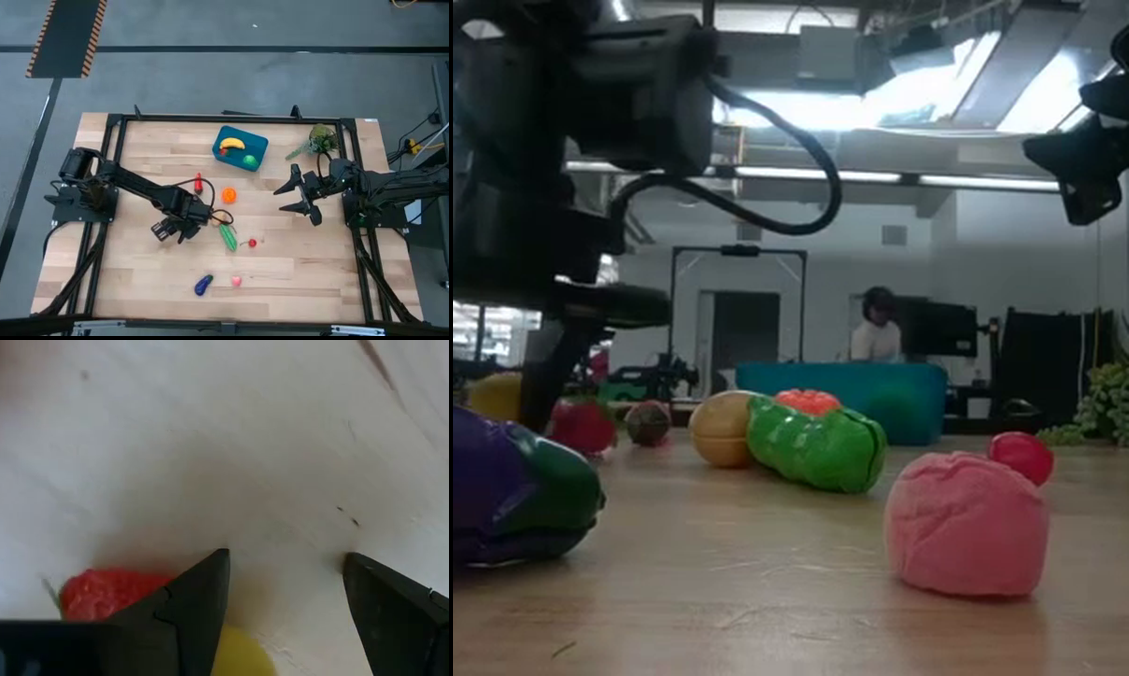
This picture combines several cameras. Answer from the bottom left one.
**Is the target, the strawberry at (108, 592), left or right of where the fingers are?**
left

